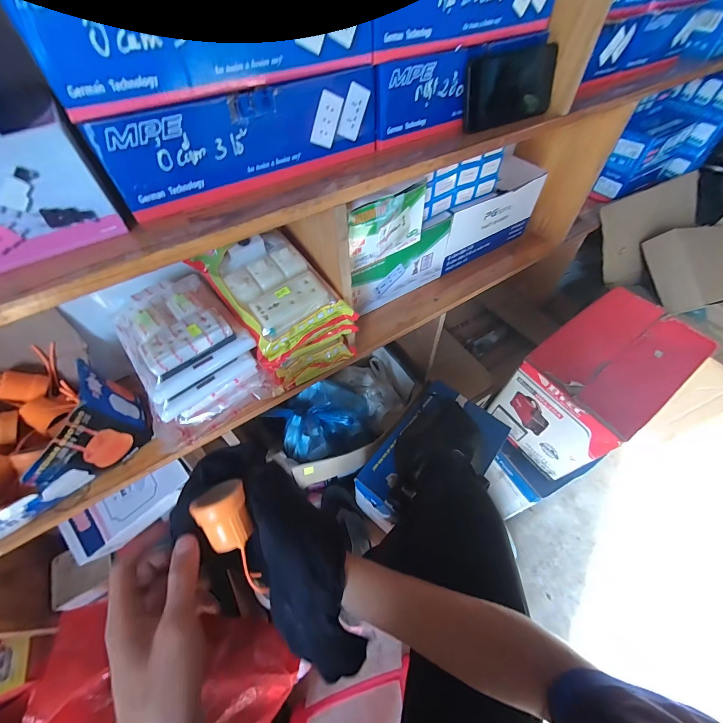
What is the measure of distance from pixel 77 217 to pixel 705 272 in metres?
1.543

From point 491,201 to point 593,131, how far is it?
0.229 m

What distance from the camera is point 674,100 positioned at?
2.755 feet

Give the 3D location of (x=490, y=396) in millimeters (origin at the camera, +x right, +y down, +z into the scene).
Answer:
(352, 96, 859)

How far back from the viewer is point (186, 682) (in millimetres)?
227

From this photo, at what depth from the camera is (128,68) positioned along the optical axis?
24.3 centimetres

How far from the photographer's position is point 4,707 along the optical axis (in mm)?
594

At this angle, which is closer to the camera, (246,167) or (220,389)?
(246,167)

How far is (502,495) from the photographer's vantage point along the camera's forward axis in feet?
2.952

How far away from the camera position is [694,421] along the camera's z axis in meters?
0.811

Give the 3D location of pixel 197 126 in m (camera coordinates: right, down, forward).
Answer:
(-0.152, -0.217, 0.291)

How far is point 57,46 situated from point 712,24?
108.5 centimetres

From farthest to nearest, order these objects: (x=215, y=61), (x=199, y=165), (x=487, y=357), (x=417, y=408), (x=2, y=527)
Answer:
(x=487, y=357), (x=417, y=408), (x=2, y=527), (x=199, y=165), (x=215, y=61)

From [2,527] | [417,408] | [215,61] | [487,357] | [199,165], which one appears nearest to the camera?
[215,61]

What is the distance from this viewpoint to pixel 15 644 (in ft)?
2.042

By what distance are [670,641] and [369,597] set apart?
4.134ft

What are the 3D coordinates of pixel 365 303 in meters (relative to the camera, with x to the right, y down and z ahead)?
(0.007, -0.114, 0.621)

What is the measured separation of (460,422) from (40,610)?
0.937m

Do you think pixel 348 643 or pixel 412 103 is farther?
pixel 412 103

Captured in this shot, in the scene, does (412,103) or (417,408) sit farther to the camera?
(417,408)

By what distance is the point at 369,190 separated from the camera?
370 millimetres

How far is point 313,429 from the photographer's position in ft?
2.426

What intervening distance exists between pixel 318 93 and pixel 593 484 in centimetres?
134.8
